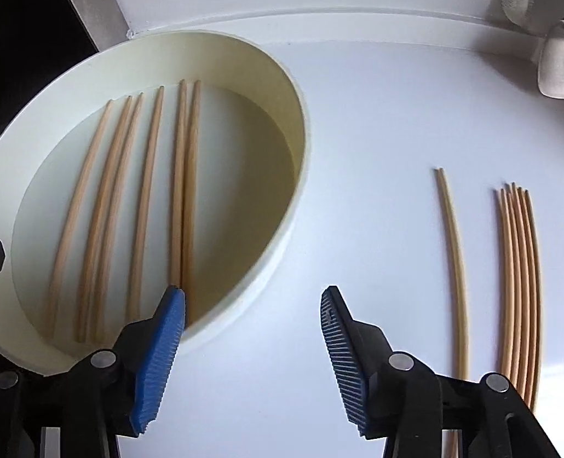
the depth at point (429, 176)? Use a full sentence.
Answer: Point (429, 176) sits 10 inches from the camera.
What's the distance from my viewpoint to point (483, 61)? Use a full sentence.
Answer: Measured from the camera, point (483, 61) is 12 inches away.
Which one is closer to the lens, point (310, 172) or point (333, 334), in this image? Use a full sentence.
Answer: Comparing how far point (310, 172) and point (333, 334) are from the camera, the nearer is point (333, 334).
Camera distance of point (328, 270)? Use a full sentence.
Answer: The z-distance from the camera to point (328, 270) is 9 inches.
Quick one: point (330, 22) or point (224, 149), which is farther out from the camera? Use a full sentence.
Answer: Of the pair point (224, 149) and point (330, 22), the one farther out is point (330, 22).
